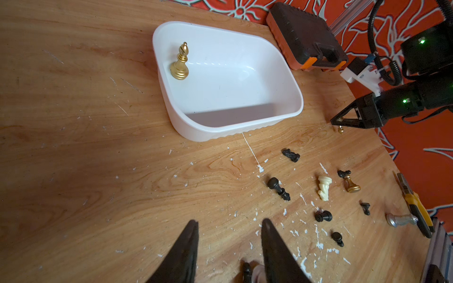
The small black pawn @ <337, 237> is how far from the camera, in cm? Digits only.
28.1

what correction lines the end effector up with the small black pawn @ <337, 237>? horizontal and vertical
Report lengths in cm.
right by 19.2, then down by 18.8

